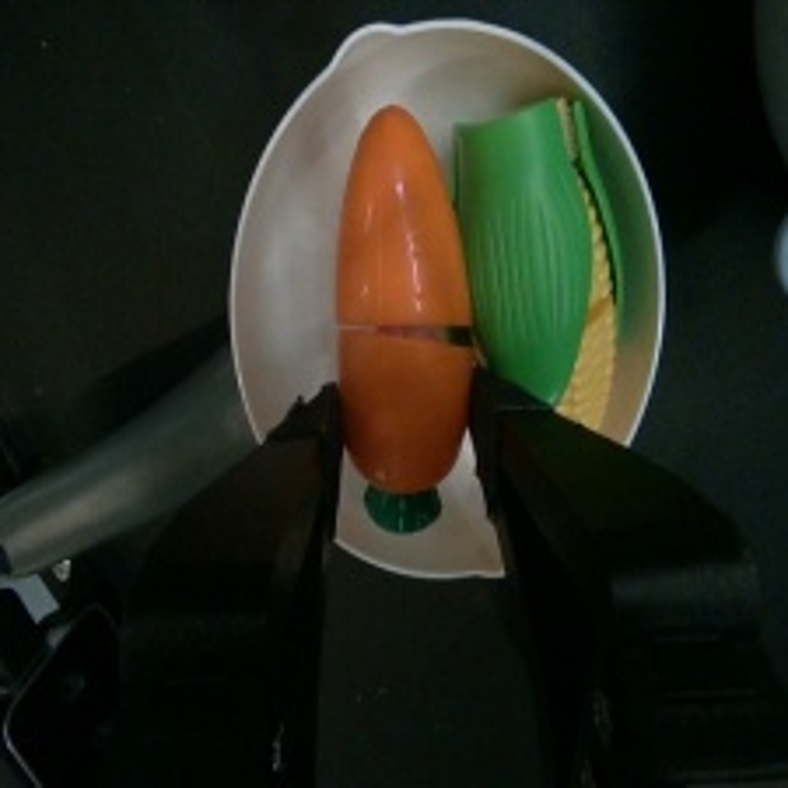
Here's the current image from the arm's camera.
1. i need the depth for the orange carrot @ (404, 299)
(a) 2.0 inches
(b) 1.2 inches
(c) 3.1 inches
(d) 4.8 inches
(d) 4.8 inches
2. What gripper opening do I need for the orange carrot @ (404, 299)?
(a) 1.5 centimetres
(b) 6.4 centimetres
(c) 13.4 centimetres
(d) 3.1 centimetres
(d) 3.1 centimetres
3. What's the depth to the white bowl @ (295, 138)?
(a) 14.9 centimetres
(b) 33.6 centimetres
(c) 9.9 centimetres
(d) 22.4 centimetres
(a) 14.9 centimetres
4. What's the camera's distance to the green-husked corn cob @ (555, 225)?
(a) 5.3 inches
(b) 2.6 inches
(a) 5.3 inches
